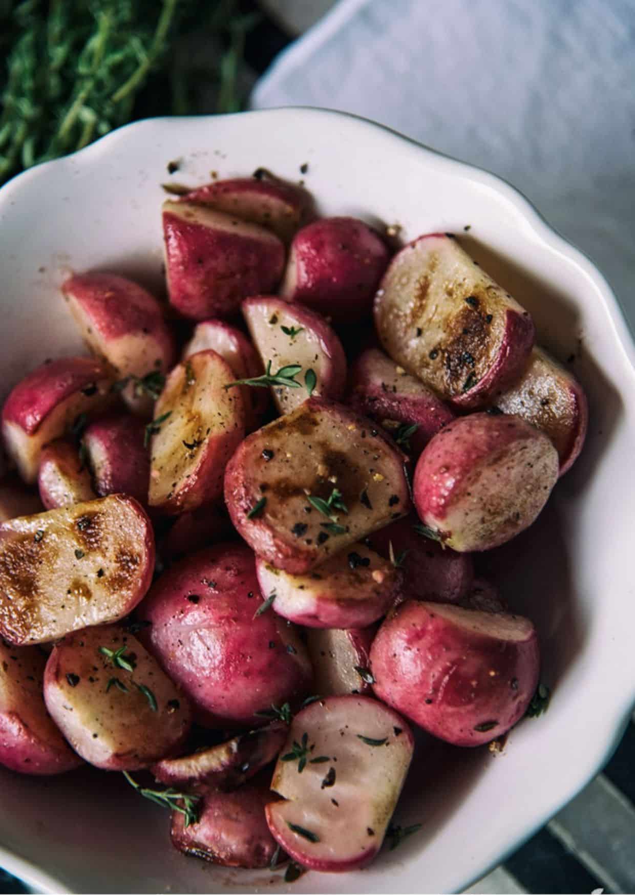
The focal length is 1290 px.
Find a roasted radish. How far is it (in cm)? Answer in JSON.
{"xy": [451, 323], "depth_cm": 25.1}
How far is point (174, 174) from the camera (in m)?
0.267
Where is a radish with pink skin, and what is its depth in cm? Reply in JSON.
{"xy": [224, 637], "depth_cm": 24.1}
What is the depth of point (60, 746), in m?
0.245
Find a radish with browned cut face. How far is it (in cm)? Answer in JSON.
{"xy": [318, 475], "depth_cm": 23.7}
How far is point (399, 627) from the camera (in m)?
0.232
